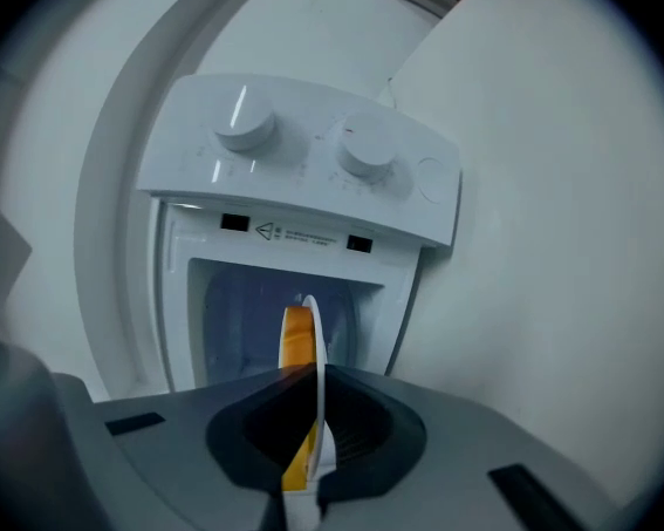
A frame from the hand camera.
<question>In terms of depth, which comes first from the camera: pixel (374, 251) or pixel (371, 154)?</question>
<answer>pixel (371, 154)</answer>
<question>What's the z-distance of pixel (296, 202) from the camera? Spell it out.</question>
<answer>eleven centimetres</answer>
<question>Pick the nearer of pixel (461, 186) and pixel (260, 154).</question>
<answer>pixel (260, 154)</answer>
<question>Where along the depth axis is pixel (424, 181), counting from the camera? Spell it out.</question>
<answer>thirteen centimetres</answer>
